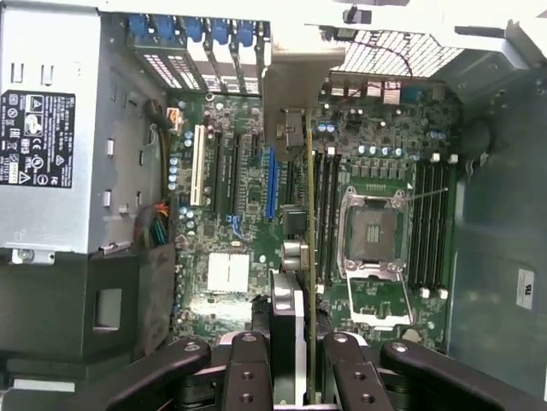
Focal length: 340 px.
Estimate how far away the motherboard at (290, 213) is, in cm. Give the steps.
Real size ~ 30.6 cm
Edges: (176, 211), (451, 217)
Apparent size = sqrt((451 - 176)**2 + (217 - 211)**2) = 275 px
Distance from the camera = focal length * real size / apparent size = 340 * 30.6 / 275 = 37.8 cm
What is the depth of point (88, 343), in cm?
23.2
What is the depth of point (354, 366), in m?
0.089
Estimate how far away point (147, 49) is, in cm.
26.6
